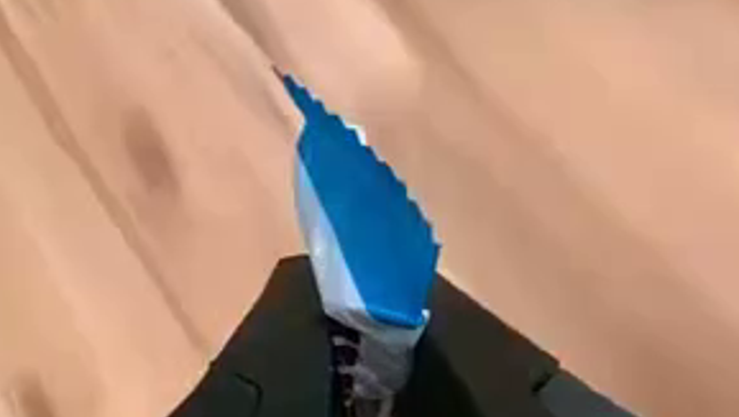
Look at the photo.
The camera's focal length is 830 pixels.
A string stretched from point (543, 47) to point (400, 413) would measure 22.6 cm.
In terms of distance to the camera, between point (543, 47) and point (579, 397) the larger belongs to point (543, 47).
Between point (264, 308) and point (75, 226), the one more in the foreground is point (264, 308).
